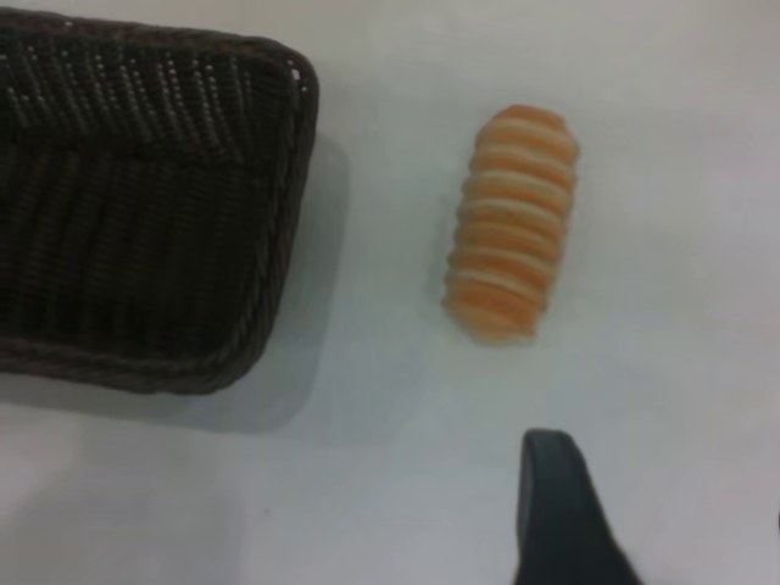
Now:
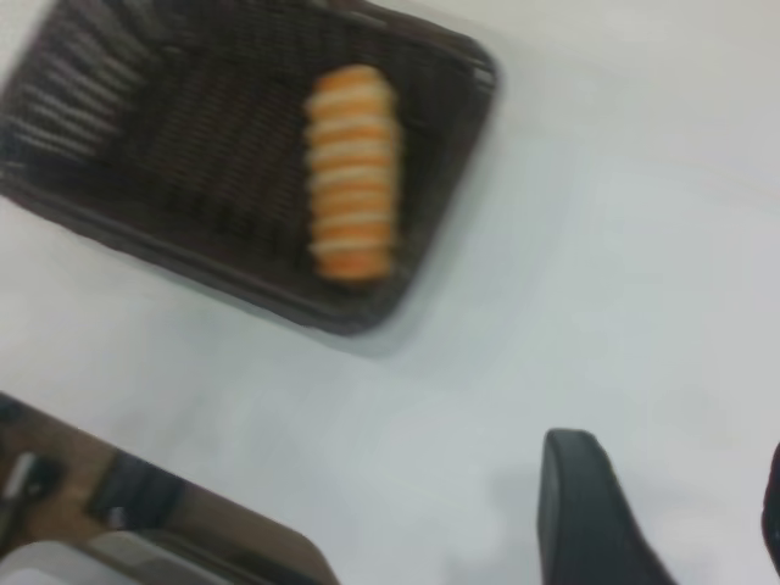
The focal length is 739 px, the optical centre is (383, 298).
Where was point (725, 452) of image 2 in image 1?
[678, 429]
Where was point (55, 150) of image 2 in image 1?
out of view
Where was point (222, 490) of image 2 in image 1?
out of view
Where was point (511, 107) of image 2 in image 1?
[351, 121]
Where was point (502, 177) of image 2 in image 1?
[358, 192]
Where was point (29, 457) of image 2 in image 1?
out of view
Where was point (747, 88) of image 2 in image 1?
[588, 49]
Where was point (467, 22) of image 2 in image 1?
hidden
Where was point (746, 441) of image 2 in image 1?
[696, 411]
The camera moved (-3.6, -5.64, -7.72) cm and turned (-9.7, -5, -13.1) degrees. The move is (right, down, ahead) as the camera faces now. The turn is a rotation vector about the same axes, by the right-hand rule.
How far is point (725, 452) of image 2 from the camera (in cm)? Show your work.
Same point in image 1: (678, 429)
Lens distortion: small
With the camera's turn undone = (678, 429) rotated by (9.7, 5, 13.1) degrees = (723, 377)
Disparity in y = 377 - 452 = -75 px
Pixels from centre = 377 - 298 = 79 px
Depth = (focal length · move down - pixels from centre · move ahead) / disparity = (739 · (-5.64) - 79 · (-7.72)) / (-75) = (-4167.96 - (-609.88)) / (-75) = -3558.08 / (-75) = 47.4 cm
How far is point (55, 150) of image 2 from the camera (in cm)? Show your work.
Same point in image 1: out of view, so can't triangulate
Depth ≈ 51.1 cm
